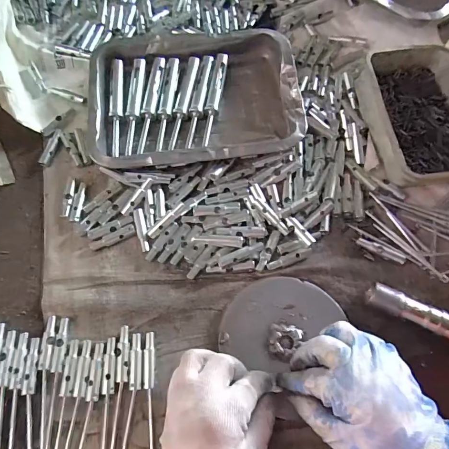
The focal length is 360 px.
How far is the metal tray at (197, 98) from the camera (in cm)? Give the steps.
Endpoints: (88, 108), (301, 92)
Physical size ≈ 26.7 cm
Size in pixels = √((301 − 88)² + (108 − 92)²) = 214 px
Depth = focal length × physical size ÷ size in pixels = 360 × 26.7 ÷ 214 = 44.9 cm
